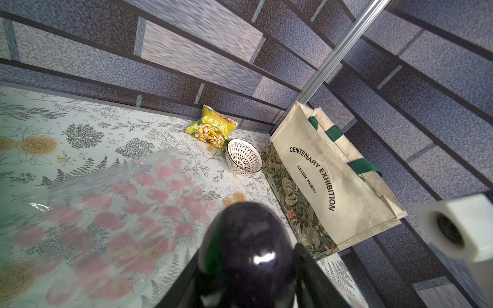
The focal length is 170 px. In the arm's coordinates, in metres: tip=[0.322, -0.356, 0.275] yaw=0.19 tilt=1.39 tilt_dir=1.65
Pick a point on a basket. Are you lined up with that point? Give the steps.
Basket: at (244, 159)
Spot straight below the gripper: (249, 250)
Offset right in the image ≈ 0.119 m, after correcting for the viewing angle (in raw pixels, the point is left of the landing spot)
Offset up in the image ≈ 0.357 m
Image right, in the arm's axes = (cos(yaw), sin(yaw)) = (cos(0.19), sin(0.19)) = (0.982, 0.189)
Image up, in the arm's axes = (-sin(yaw), cos(yaw)) = (-0.189, 0.982)
Move = offset right × image right + offset up × image up = 0.119 × (0.982, 0.189) + 0.357 × (-0.189, 0.982) = (0.049, 0.373) m
Target = tip + move = (0.322, -0.356) + (0.049, 0.373) = (0.371, 0.017) m
Distance to move = √(0.049² + 0.373²) = 0.376 m
Lined up (within 0.02 m)? 0.376 ≥ 0.02, so no
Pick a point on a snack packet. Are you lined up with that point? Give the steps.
Snack packet: at (211, 128)
Spot straight below the gripper: (249, 250)
Offset right in the image ≈ -0.006 m
Offset up in the image ≈ 0.384 m
Image right, in the arm's axes = (cos(yaw), sin(yaw)) = (cos(0.19), sin(0.19)) = (0.982, 0.189)
Image up, in the arm's axes = (-sin(yaw), cos(yaw)) = (-0.189, 0.982)
Move = offset right × image right + offset up × image up = -0.006 × (0.982, 0.189) + 0.384 × (-0.189, 0.982) = (-0.078, 0.376) m
Target = tip + move = (0.322, -0.356) + (-0.078, 0.376) = (0.244, 0.020) m
Distance to move = √((-0.078)² + 0.376²) = 0.384 m
Lined up (within 0.02 m)? 0.384 ≥ 0.02, so no
